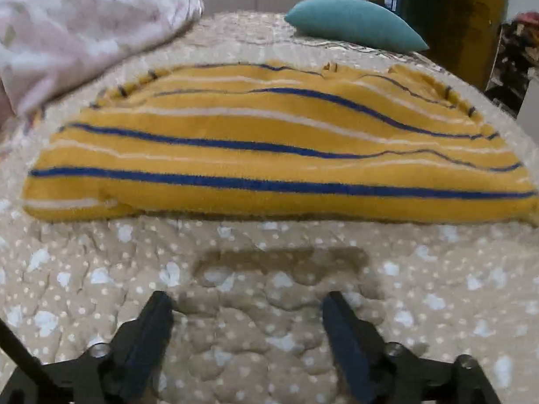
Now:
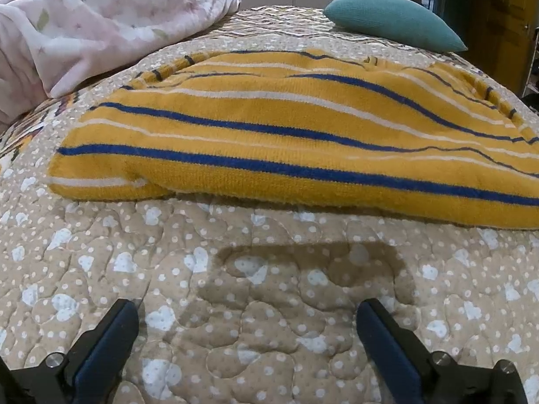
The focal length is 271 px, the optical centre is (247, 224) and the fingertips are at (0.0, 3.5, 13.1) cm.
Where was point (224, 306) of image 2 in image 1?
[197, 316]
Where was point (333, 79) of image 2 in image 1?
[291, 93]
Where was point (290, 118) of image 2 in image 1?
[251, 132]
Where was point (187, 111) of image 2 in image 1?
[152, 130]
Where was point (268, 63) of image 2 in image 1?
[230, 77]
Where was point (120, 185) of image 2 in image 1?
[92, 206]
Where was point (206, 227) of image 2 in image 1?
[176, 241]
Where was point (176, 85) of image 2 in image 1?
[142, 103]
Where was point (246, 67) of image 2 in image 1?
[208, 82]
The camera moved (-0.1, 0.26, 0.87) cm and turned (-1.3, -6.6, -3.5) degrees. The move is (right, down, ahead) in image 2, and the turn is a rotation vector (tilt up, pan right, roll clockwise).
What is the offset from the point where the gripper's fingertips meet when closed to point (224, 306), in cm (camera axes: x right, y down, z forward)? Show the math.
Match in image 1: (197, 316)
Lens distortion: small
Without the rotation = (197, 316) rotated by (1.3, 6.6, 3.5) degrees = (224, 306)
Parallax in x = 224 − 224 = 0 px, too small to triangulate
Depth by eye ≈ 10.6 cm
Right of the camera ≈ -1.0 cm
Down from the camera ≈ 3.4 cm
From the fingertips = (right, down, depth) − fingertips = (-1.0, 3.4, 10.6) − (0.0, 3.5, 13.1) = (-1.0, -0.1, -2.5) cm
Between the fingers? yes
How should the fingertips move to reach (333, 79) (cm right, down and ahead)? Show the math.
Match in image 1: (291, 93)
Lens distortion: too large to triangulate
Depth by eye ≈ 14.0 cm
Right of the camera ≈ 5.1 cm
Down from the camera ≈ -8.7 cm
From the fingertips = (right, down, depth) − fingertips = (5.1, -8.7, 14.0) − (0.0, 3.5, 13.1) = (5.1, -12.2, 0.9) cm
Between the fingers? no
